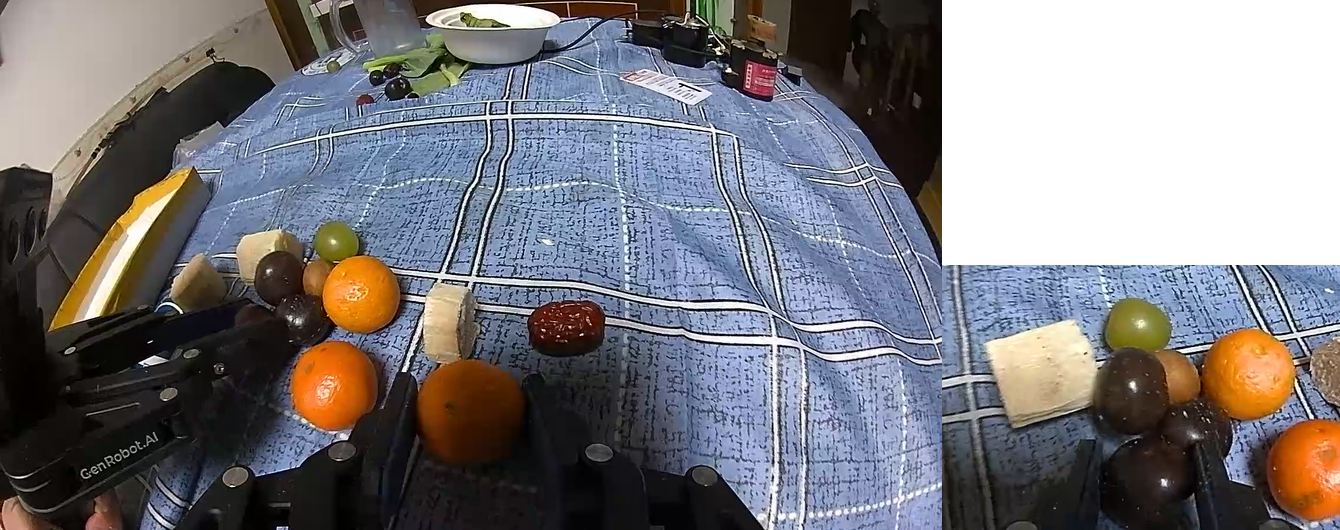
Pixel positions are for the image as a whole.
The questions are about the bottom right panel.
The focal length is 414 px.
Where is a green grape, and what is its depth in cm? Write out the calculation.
Position in the image: (1138, 325)
Opposite edges: (1105, 323), (1170, 325)
Apparent span = √((1170 - 1105)² + (325 - 323)²) = 65 px
Actual span ≈ 2.6 cm
Distance = focal length × actual span / apparent span = 414 × 2.6 / 65 = 16.6 cm
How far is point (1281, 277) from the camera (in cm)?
21.3
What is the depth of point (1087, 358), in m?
0.14
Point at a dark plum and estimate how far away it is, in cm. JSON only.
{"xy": [1148, 481], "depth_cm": 11.4}
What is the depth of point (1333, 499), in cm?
11.6
